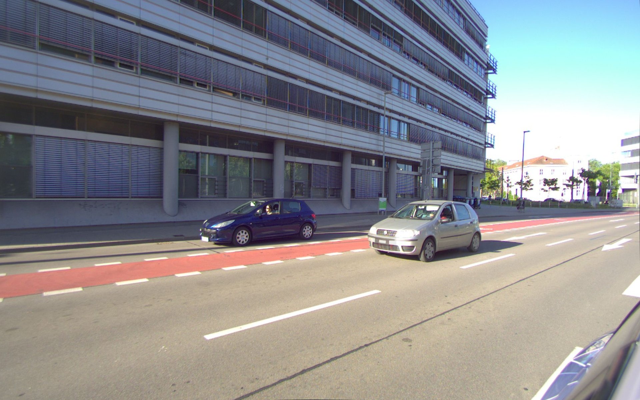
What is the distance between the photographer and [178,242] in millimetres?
10875

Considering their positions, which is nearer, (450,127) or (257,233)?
(257,233)

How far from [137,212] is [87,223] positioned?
68.8 inches

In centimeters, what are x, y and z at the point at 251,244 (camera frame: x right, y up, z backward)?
(-202, -148, -1045)

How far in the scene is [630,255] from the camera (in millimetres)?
8663

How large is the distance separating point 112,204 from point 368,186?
1729 centimetres

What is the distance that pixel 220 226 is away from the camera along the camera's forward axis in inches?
402

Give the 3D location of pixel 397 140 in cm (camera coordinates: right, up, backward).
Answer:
(642, 418, -2596)

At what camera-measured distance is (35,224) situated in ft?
36.2

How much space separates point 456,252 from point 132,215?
1191 cm

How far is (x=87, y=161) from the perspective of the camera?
12.6m

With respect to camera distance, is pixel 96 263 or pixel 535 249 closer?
pixel 96 263

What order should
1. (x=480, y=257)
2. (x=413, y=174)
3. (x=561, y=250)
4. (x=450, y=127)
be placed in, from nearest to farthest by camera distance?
(x=480, y=257), (x=561, y=250), (x=413, y=174), (x=450, y=127)

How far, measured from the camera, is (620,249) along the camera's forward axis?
32.0ft

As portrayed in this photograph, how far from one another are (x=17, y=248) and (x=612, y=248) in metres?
16.9

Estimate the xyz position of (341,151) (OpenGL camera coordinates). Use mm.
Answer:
(1823, 3049, -23248)

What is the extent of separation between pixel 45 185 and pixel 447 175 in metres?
33.9

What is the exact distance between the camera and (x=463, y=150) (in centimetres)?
3622

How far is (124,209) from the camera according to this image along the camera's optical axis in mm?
13183

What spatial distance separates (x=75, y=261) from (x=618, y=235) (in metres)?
18.9

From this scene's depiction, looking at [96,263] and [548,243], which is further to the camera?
[548,243]

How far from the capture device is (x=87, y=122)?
12750 millimetres

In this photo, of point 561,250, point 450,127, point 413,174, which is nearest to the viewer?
point 561,250
